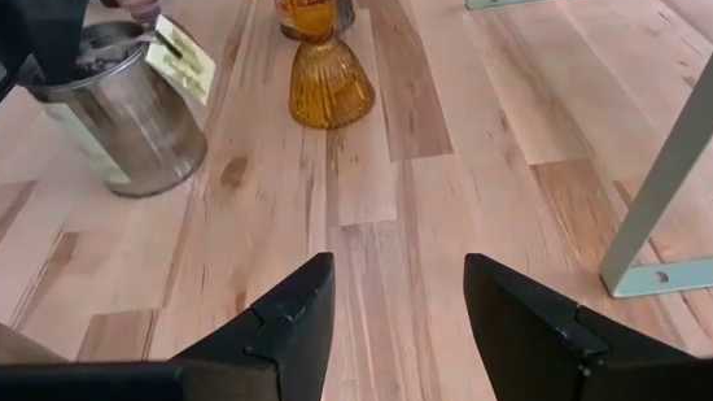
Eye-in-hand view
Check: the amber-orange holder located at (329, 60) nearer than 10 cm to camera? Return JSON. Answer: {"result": false}
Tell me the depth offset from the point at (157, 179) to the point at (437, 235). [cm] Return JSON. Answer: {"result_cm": -4.6}
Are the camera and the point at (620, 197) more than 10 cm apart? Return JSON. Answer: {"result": true}
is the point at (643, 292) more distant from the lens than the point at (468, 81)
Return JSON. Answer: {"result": false}
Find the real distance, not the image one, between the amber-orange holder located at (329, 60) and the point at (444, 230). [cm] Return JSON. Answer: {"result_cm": 14.9}
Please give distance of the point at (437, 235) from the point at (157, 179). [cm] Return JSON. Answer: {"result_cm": 19.1}
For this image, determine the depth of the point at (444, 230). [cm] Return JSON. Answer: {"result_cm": 24.6}
